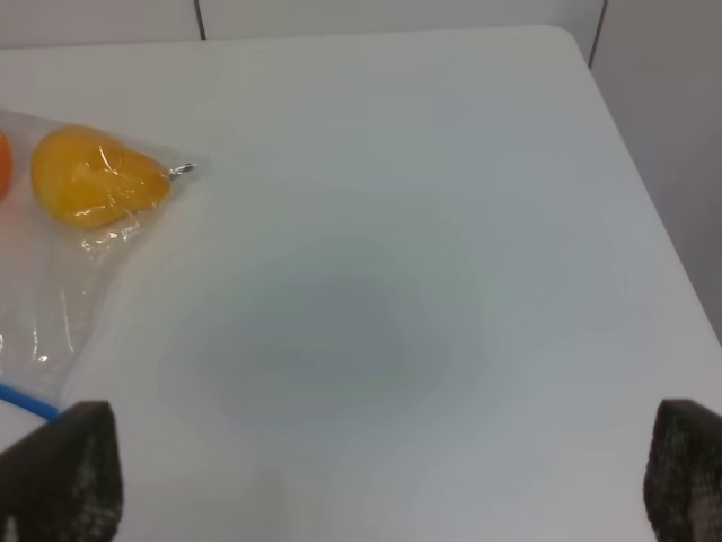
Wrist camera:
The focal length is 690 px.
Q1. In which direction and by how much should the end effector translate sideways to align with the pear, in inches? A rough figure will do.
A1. left 7

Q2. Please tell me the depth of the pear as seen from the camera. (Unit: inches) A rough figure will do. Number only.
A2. 19

